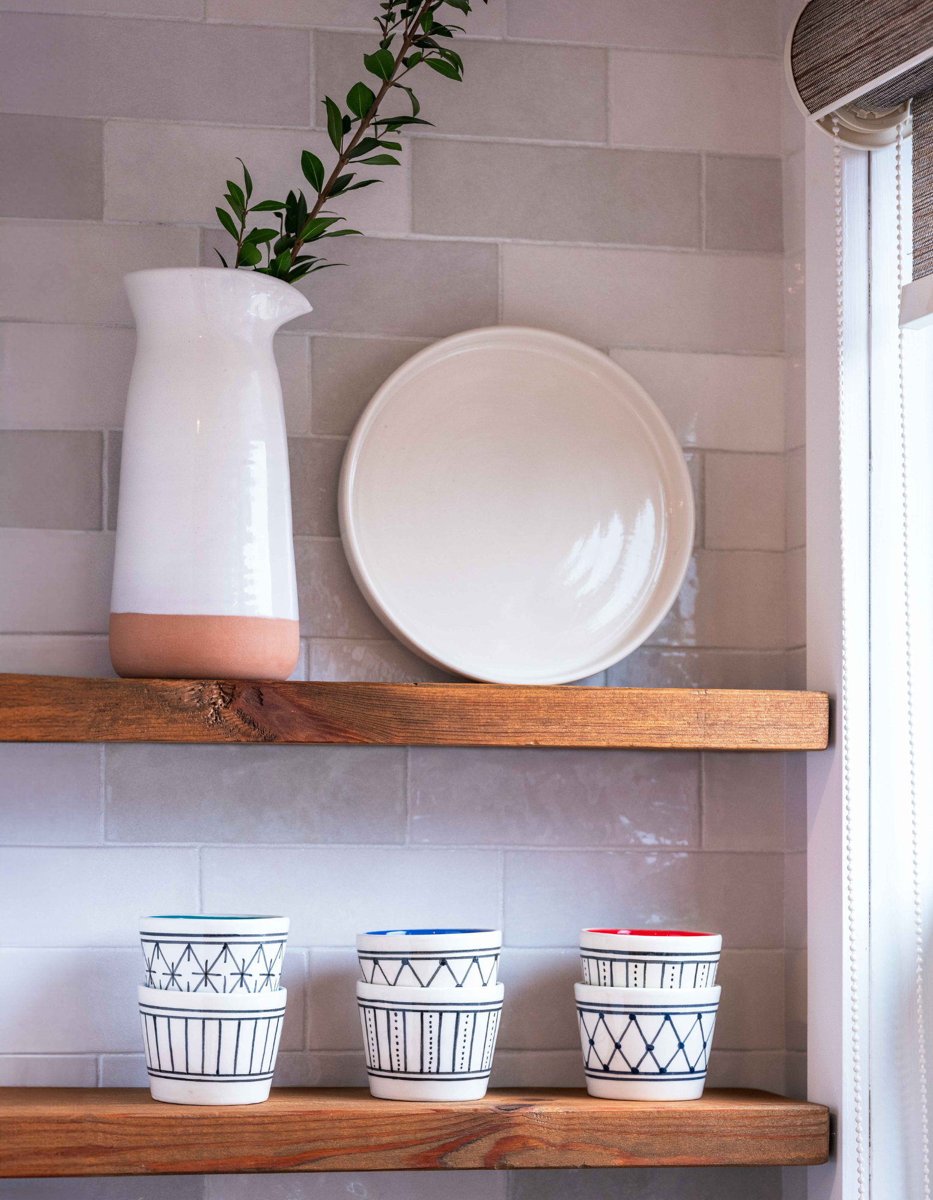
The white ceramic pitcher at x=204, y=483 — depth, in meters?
approx. 1.24 m
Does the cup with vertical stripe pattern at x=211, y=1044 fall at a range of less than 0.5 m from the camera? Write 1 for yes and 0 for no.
0
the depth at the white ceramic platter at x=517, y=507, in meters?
approx. 1.38 m
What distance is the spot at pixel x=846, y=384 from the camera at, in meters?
approx. 1.31 m
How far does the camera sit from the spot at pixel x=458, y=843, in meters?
approx. 1.35 m
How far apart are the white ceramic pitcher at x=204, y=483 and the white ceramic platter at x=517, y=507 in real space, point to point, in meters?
approx. 0.25 m
